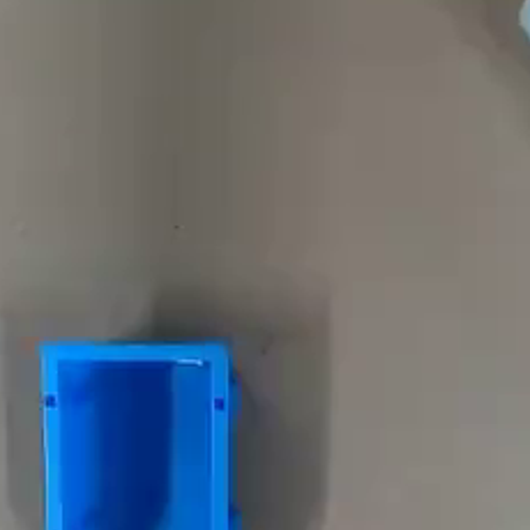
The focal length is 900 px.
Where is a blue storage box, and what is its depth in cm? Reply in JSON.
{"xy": [137, 517], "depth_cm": 62.0}
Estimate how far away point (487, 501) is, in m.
0.607
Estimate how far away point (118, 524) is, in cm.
62.2
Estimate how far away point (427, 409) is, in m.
0.602
